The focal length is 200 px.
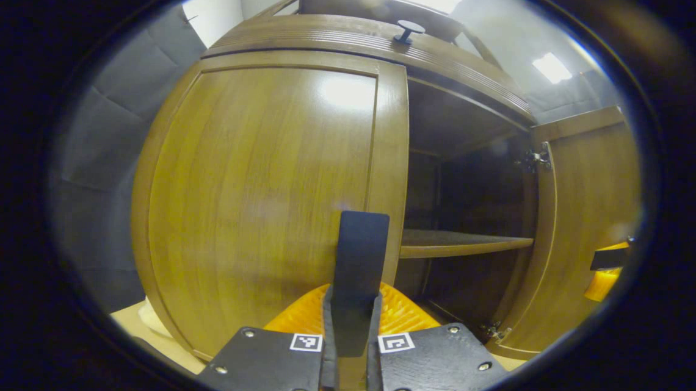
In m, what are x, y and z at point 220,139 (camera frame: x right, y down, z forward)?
(-0.092, -0.045, 0.114)

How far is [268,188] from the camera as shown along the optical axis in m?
0.117

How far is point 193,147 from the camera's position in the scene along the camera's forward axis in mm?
111

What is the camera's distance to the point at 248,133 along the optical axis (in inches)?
4.64

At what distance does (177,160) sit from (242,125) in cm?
6.7

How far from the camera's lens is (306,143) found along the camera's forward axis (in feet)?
0.405

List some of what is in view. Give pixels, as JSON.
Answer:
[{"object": "black knob", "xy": [409, 29]}, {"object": "flat black handle", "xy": [362, 242]}, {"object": "wooden shoe cabinet", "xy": [345, 35]}]

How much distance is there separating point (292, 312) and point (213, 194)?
98mm

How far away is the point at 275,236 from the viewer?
11.5 cm

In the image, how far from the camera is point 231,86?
0.117 meters

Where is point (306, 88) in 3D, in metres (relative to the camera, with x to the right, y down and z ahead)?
(-0.031, -0.093, 0.126)

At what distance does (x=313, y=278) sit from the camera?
0.117 metres

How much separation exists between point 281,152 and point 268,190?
29mm

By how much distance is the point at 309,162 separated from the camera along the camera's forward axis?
12.2 centimetres

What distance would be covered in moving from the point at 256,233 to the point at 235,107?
0.108 metres
